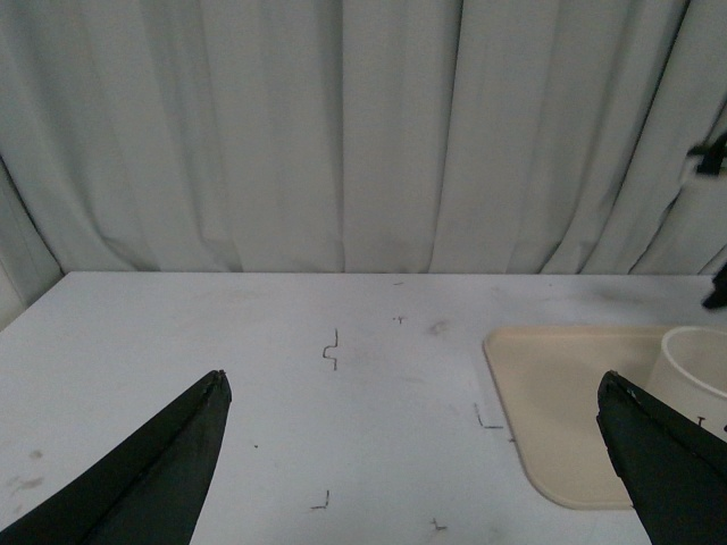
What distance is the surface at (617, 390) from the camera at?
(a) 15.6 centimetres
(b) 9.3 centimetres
b

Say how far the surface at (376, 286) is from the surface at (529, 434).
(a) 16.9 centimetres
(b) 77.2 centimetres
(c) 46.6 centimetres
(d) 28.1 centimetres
d

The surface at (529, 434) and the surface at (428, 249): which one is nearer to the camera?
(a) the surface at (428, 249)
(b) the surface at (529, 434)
b

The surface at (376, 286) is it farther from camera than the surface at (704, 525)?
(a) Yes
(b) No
a

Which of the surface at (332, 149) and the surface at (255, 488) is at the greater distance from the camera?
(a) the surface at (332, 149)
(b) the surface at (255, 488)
a

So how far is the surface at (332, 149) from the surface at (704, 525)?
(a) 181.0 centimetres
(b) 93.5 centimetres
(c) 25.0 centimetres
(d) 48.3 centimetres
d

